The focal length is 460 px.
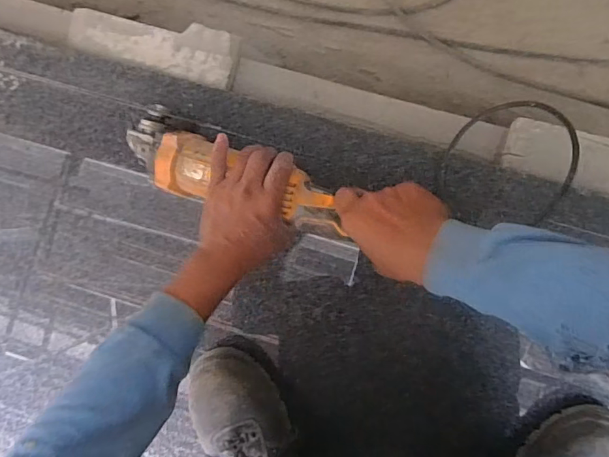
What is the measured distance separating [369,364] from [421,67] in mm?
479

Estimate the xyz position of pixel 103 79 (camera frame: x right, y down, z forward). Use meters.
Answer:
(-0.270, -0.200, 0.634)

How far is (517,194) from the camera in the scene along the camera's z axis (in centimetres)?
56.0

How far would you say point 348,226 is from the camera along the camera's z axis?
434 mm

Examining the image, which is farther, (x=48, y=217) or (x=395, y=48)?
(x=395, y=48)

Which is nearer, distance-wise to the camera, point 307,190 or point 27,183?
point 307,190

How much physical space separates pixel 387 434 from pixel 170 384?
343mm

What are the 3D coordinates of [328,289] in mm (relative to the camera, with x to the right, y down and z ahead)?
(33, 81, 603)

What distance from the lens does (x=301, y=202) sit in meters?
0.484

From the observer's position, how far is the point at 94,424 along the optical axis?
0.352m

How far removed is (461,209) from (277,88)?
0.301 m

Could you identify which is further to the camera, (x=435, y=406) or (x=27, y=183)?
(x=27, y=183)

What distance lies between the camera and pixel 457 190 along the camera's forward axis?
1.867 feet

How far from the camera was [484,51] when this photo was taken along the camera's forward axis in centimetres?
72.5

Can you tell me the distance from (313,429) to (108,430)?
33.4 centimetres

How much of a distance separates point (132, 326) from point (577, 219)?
20.53 inches

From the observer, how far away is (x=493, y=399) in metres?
0.580

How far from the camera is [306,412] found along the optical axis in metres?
0.618

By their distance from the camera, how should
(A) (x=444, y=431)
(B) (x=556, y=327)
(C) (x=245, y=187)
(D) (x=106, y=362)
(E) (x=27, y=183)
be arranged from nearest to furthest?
(B) (x=556, y=327) < (D) (x=106, y=362) < (C) (x=245, y=187) < (A) (x=444, y=431) < (E) (x=27, y=183)

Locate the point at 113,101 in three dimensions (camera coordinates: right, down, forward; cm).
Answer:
(-25.8, -17.2, 63.5)

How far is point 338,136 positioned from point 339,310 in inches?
9.03

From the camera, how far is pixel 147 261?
2.092 feet

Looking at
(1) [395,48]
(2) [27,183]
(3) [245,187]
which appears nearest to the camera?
(3) [245,187]
